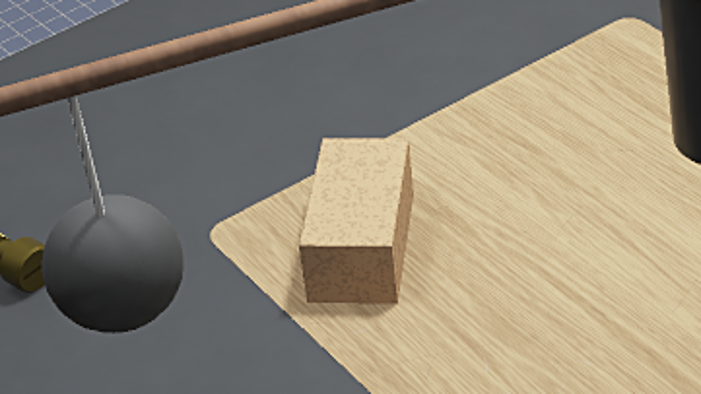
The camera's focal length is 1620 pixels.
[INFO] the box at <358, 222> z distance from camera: 94.4 cm
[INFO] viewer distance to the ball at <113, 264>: 65.1 cm
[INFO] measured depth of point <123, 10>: 122.9 cm
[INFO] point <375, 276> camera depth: 94.2 cm
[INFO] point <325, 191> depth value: 96.8 cm
